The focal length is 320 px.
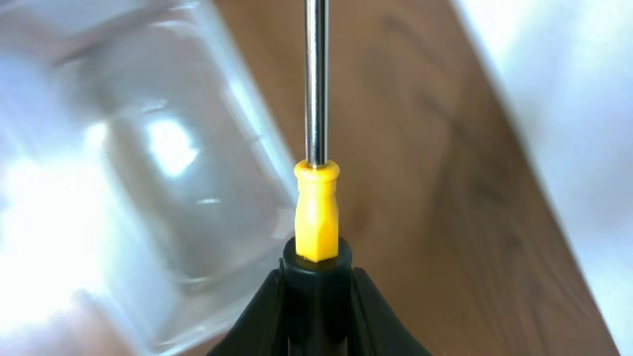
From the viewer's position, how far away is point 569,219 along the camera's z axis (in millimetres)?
401

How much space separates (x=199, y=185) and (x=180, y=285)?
115 mm

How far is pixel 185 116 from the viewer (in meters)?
0.360

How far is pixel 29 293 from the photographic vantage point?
1.102 feet

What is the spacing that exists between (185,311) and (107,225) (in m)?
0.128

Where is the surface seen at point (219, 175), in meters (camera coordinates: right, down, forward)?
(-0.108, -0.001, 0.368)

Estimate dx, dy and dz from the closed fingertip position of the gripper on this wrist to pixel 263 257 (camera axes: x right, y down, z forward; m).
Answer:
(-0.059, 0.061, 0.284)

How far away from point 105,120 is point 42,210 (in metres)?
0.115

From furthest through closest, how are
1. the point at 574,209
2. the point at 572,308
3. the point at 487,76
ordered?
the point at 572,308 → the point at 487,76 → the point at 574,209

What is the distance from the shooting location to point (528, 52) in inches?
13.04

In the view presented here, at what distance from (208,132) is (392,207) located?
241mm

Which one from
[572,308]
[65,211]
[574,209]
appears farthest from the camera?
[572,308]

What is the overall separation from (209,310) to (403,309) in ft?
0.789

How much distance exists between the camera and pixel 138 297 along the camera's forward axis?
355 mm

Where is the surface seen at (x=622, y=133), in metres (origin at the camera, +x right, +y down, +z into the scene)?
(0.286, -0.040, 0.295)

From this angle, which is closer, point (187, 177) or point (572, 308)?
point (187, 177)

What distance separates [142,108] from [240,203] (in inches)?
5.91

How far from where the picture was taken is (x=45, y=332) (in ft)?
1.113

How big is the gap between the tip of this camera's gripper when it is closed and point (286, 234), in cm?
29.2

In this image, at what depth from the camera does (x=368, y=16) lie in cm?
39.6

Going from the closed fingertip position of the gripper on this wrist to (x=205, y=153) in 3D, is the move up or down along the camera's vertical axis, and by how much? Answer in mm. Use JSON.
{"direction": "up", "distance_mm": 61}

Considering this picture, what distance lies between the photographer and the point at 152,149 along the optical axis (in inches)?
13.96

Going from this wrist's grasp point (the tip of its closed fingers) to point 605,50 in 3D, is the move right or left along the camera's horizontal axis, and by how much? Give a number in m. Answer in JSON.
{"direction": "right", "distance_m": 0.249}

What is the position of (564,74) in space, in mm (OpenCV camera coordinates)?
(246, -100, 311)

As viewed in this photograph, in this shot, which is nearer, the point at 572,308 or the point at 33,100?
the point at 33,100

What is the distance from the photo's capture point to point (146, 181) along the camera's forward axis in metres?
0.354
